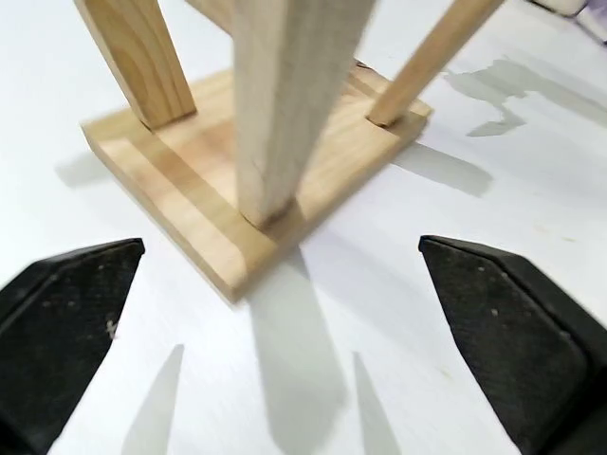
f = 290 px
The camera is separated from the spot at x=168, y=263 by 16.3 cm.
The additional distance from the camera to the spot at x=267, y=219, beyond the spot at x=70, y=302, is 9.2 cm.
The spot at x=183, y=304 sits 15.2 cm from the camera.
